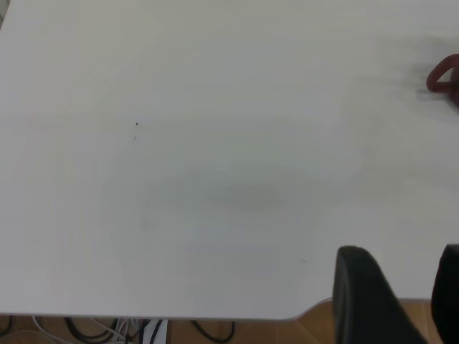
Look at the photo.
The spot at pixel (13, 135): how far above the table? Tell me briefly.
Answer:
It's 0.0 cm up.
